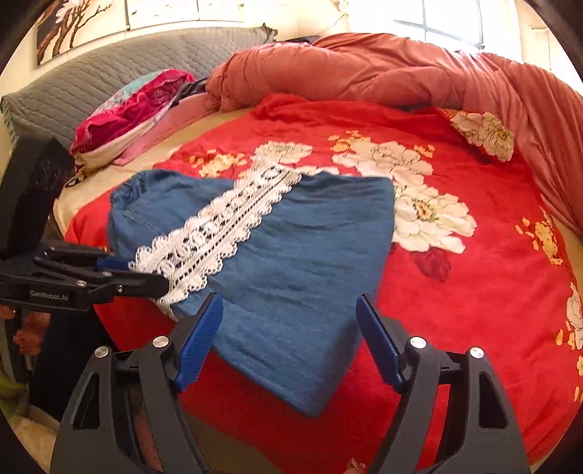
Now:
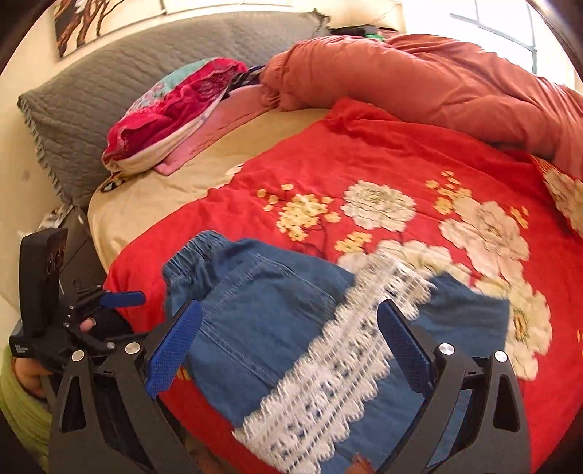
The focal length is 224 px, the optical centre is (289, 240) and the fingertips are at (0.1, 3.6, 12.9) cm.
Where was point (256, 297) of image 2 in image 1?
[171, 196]
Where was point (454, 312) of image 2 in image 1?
[327, 188]
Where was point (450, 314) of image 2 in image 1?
[323, 190]
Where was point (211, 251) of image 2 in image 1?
[145, 176]
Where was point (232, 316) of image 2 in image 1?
[152, 206]
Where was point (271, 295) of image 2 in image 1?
[181, 195]
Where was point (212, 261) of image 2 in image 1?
[144, 182]
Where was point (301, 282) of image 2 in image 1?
[204, 188]
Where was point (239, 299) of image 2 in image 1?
[159, 198]
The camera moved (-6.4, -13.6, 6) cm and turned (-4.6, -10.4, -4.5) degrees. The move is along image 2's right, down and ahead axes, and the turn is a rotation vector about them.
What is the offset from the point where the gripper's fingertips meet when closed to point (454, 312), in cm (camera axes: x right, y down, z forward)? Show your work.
In image 1: (327, 188)
Lens distortion: too large to triangulate
Depth by eye ~ 16.0 cm
Right of the camera ~ 15.5 cm
Down from the camera ~ 6.7 cm
From the fingertips = (right, down, depth) - fingertips = (15.5, 6.7, 16.0) - (0.1, 3.6, 12.9) = (15.4, 3.1, 3.1) cm
Between the fingers? no
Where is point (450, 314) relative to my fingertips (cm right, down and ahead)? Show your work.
In image 1: (323, 190)
Lens distortion: too large to triangulate
Depth by eye ~ 16.1 cm
Right of the camera ~ 15.1 cm
Down from the camera ~ 6.9 cm
From the fingertips = (right, down, depth) - fingertips = (15.1, 6.9, 16.1) - (0.1, 3.6, 12.9) = (15.0, 3.3, 3.2) cm
Between the fingers? no
